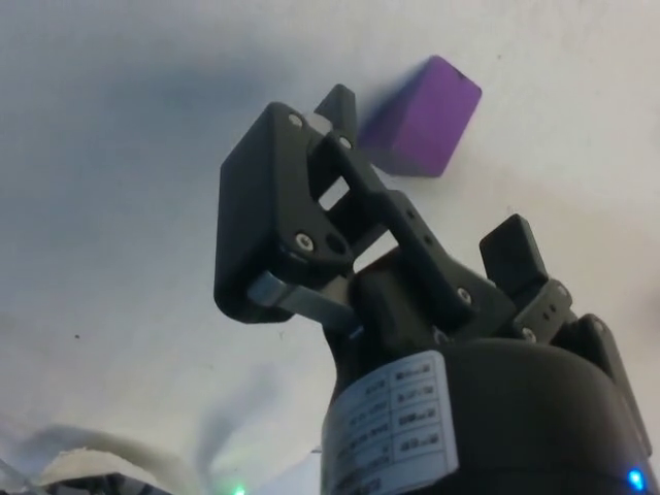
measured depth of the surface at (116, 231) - 33 centimetres
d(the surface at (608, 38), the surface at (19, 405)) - 45 centimetres
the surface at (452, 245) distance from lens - 34 centimetres
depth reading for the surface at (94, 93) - 27 centimetres
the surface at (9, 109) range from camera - 28 centimetres
